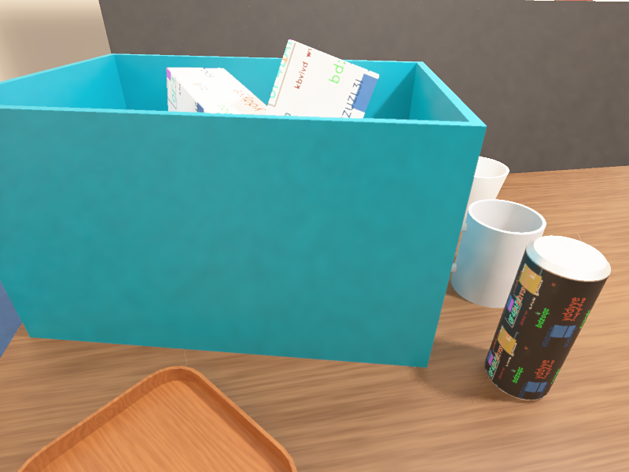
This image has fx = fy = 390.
Relative to the camera, the mug located at column 493, row 249 sits at a depth of 390 millimetres.
Between the box located at column 319, row 85 and the can located at column 544, row 315, the distance is 247 millimetres.
Looking at the surface at column 294, row 352 and the can located at column 544, row 315, the camera sits closer to the can located at column 544, row 315.
The surface at column 12, row 327 appears at a camera distance of 1403 millimetres.
The direct distance between the surface at column 12, row 327 and the mug located at column 493, row 249 works out to 1651 millimetres.
The depth of the box located at column 319, row 85 is 326 millimetres.
The distance from the camera to the surface at column 264, row 325 minus the distance to the surface at column 131, row 168 comes out to 70 millimetres.
In the depth comparison of the surface at column 395, row 120 and the surface at column 464, row 242, the closer one is the surface at column 395, row 120.
